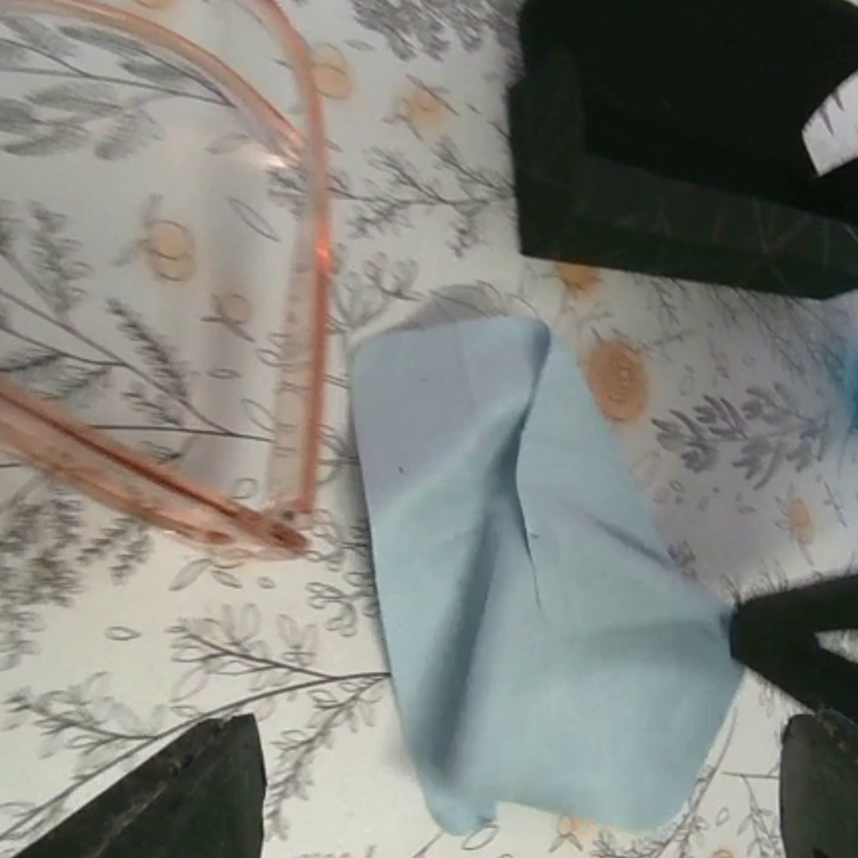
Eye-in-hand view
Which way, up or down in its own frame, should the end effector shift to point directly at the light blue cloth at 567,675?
You'd move down.
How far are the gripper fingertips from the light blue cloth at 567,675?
142 millimetres away.
